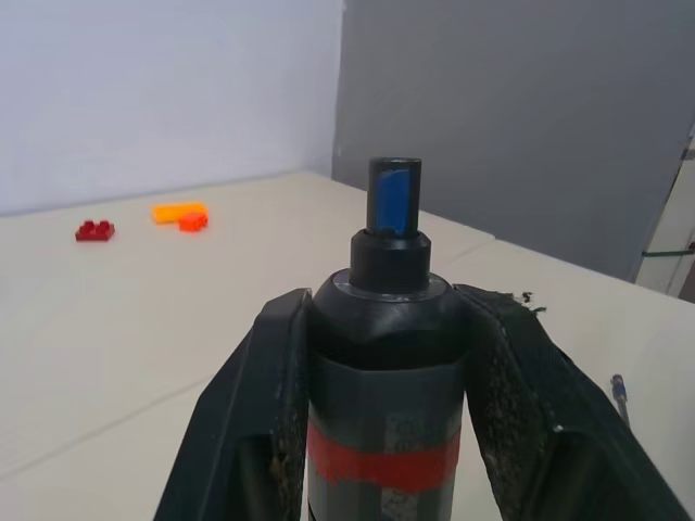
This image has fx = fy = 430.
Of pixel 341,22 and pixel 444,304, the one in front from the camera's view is pixel 444,304.
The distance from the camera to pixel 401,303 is 7.7 cm.
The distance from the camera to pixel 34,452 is 22.3 cm.
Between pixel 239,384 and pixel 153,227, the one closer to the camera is pixel 239,384.
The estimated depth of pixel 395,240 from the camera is 7.8 cm.
